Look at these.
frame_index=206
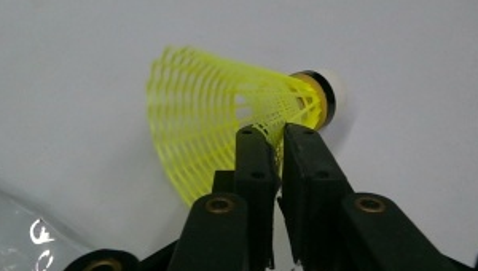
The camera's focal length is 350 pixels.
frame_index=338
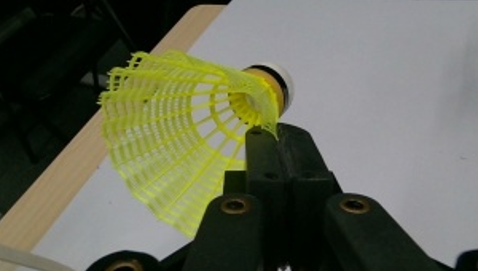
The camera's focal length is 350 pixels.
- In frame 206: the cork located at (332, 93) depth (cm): 13
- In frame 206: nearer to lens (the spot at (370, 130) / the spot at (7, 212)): spot at (7, 212)
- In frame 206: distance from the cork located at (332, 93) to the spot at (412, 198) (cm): 6
